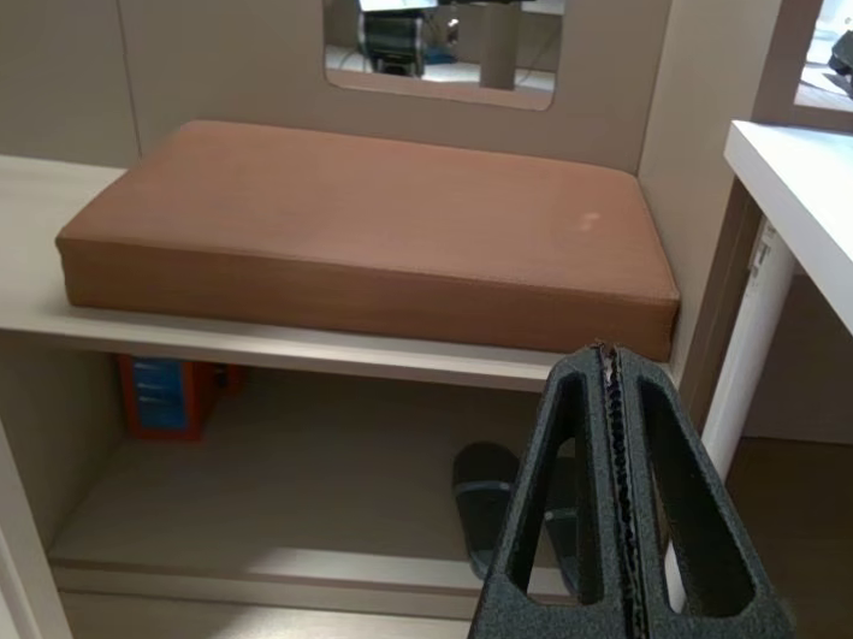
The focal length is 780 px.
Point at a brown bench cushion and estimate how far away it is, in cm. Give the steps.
Pixel: (272, 225)
Edges: (84, 207), (667, 264)
Size in the image = sqrt((667 - 84)^2 + (264 - 207)^2) = 586 px
Actual size: about 64.9 cm
Depth = focal length * actual size / size in the image = 780 * 64.9 / 586 = 86.4 cm
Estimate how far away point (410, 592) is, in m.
1.034
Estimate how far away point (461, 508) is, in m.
1.114
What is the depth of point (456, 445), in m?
1.239
